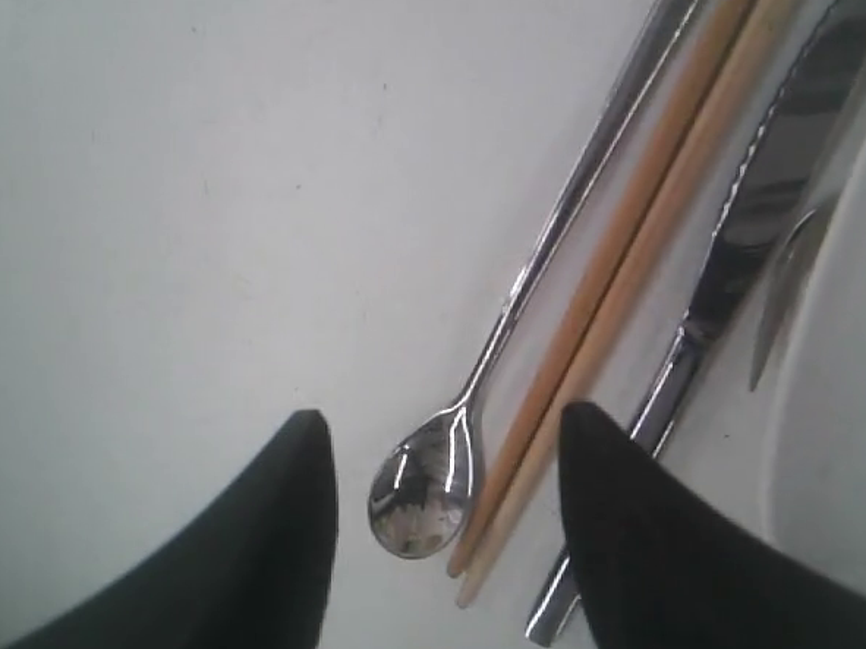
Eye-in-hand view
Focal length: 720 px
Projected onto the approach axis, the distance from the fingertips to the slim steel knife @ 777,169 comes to 79 millimeters.
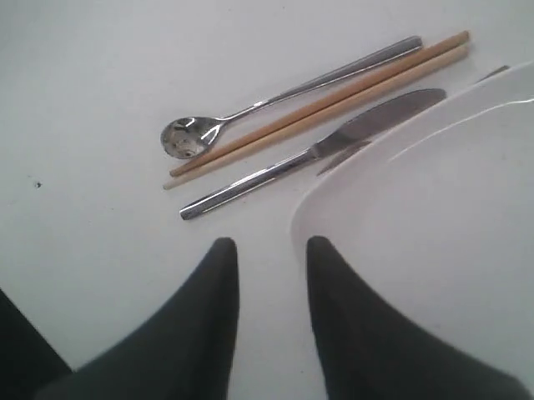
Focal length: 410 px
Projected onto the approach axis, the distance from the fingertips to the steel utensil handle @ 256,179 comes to 191 millimeters.
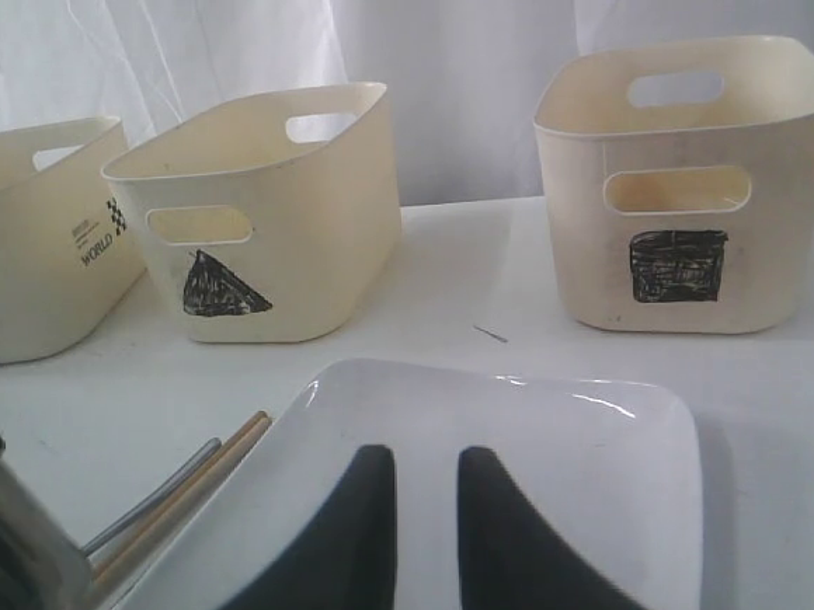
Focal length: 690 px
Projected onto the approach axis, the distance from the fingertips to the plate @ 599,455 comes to 240 millimeters.
